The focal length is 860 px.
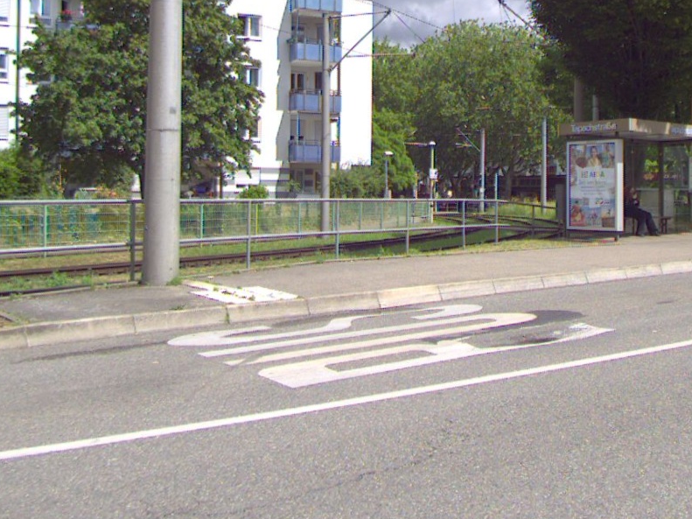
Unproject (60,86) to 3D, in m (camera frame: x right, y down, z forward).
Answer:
(-8.01, -4.69, 24.00)

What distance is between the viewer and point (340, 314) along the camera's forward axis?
29.0 ft

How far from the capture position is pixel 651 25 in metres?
19.4

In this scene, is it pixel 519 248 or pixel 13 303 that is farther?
pixel 519 248

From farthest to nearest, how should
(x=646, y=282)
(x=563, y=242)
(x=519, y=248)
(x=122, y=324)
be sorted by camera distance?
1. (x=563, y=242)
2. (x=519, y=248)
3. (x=646, y=282)
4. (x=122, y=324)

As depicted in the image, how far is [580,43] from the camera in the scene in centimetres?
2067

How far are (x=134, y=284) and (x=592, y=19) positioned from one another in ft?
42.9

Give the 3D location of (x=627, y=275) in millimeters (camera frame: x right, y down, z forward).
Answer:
(4035, 207, 12313)

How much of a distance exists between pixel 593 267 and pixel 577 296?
9.27 ft

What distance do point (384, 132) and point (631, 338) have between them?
175ft

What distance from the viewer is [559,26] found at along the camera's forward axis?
2061 cm

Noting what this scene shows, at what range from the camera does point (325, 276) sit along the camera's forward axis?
34.1ft

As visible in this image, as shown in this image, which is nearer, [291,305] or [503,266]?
[291,305]

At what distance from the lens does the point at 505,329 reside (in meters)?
8.18

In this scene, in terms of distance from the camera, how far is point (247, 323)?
865 cm

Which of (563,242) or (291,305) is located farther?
(563,242)

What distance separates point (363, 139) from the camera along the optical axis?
5012cm

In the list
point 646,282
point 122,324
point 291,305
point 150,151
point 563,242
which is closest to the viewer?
point 122,324

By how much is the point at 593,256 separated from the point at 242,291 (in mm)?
6372

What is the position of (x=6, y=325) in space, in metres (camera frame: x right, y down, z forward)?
(-2.86, 0.52, 7.39)

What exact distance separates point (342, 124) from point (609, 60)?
2954cm

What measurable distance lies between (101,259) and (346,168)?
30276 mm

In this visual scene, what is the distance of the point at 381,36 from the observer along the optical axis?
64.4 meters
